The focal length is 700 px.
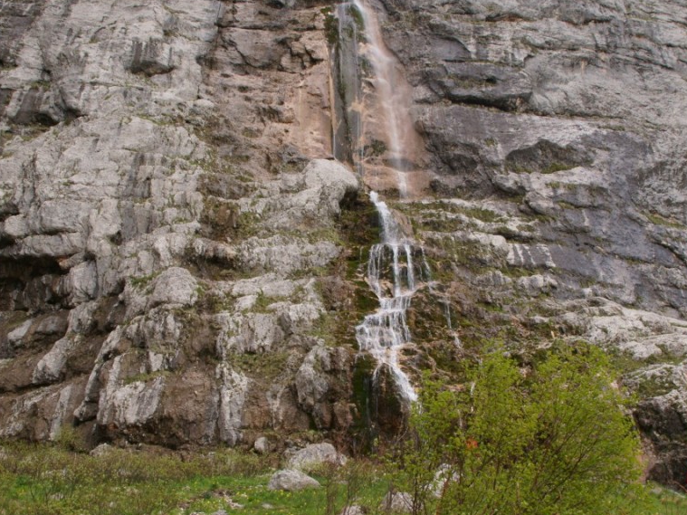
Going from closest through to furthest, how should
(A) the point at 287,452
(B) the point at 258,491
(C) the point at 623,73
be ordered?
(B) the point at 258,491, (A) the point at 287,452, (C) the point at 623,73

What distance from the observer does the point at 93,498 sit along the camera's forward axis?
517 inches

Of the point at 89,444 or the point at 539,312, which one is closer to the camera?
the point at 89,444

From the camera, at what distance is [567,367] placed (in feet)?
31.9

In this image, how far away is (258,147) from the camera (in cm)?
3360

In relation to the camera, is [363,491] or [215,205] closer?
[363,491]

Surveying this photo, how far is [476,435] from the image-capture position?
916cm

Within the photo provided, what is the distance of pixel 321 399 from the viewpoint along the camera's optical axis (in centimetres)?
2135

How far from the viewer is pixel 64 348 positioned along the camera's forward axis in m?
24.2

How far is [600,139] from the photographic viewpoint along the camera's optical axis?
34.5 meters

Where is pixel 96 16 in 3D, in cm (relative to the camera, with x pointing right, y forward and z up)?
(-1266, 3658, 1231)

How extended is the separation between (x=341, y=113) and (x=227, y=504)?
1025 inches

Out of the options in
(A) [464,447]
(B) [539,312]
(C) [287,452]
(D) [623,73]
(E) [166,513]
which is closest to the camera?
(A) [464,447]

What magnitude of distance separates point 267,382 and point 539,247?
13.7m

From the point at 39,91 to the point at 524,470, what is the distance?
3202 centimetres

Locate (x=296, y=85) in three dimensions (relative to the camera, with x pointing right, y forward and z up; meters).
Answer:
(-2.46, 37.21, 9.00)

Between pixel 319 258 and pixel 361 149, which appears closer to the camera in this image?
pixel 319 258

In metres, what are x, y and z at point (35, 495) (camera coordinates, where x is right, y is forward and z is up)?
(-6.10, 13.70, -4.72)

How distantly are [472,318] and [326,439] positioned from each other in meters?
7.57

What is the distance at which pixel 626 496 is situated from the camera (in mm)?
8879

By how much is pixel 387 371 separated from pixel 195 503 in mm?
9498

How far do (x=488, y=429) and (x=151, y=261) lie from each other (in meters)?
18.7

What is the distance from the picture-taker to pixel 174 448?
19992 mm
